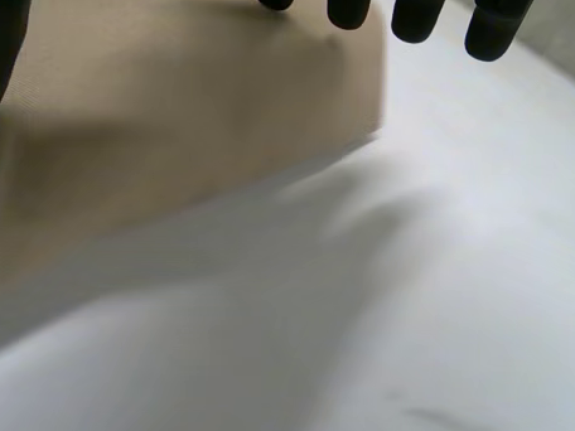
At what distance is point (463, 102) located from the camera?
35.7 cm

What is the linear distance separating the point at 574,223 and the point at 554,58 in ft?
1.194

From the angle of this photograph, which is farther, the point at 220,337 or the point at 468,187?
the point at 468,187

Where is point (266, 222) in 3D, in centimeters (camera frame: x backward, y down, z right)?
(-18.9, 0.3, -0.8)

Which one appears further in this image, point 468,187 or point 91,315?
point 468,187

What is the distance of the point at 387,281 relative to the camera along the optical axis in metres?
0.192

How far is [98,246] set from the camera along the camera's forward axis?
0.520ft

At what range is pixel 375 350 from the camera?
165 millimetres

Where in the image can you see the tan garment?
(174,90)

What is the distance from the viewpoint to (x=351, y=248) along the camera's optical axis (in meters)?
0.197

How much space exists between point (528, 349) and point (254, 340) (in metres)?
0.112

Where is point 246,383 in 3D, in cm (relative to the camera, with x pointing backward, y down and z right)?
(-14.0, 4.7, -1.2)

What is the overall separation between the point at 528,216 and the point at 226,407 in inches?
8.15

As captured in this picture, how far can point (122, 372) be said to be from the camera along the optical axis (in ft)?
0.423

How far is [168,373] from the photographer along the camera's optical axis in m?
0.133

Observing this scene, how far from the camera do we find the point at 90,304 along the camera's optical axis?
0.466ft

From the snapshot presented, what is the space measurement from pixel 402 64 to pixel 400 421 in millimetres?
279

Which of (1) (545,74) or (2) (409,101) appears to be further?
(1) (545,74)
